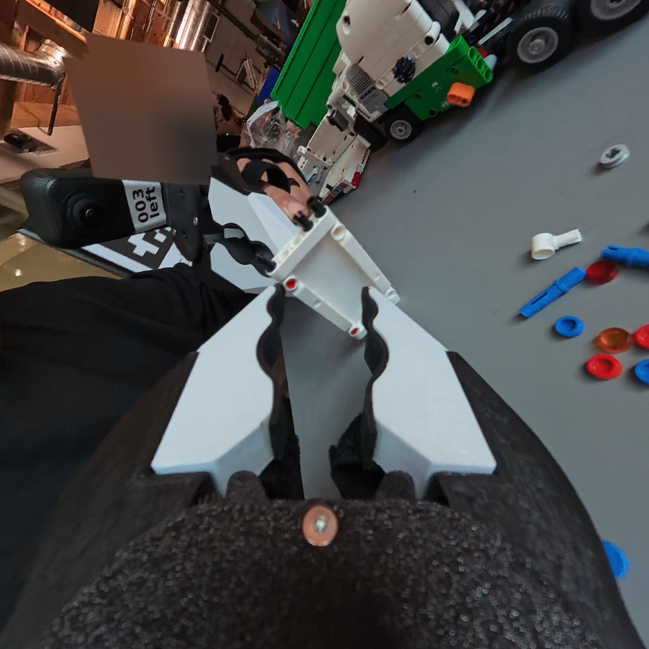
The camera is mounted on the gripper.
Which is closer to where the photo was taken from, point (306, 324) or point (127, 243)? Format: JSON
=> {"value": "point (306, 324)"}
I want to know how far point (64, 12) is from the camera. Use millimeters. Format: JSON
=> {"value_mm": 2720}
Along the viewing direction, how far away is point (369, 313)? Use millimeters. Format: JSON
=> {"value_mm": 121}
